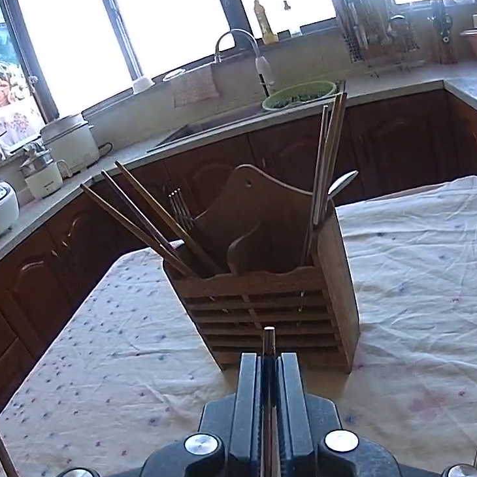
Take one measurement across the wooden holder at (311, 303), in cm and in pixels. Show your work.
True span ~ 15.6 cm
Edge pixels: (201, 336), (352, 284)
Span in pixels = sqrt((352 - 201)**2 + (336 - 284)**2) = 160 px
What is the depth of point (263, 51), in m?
1.691
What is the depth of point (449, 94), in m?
1.117
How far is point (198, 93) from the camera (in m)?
1.852
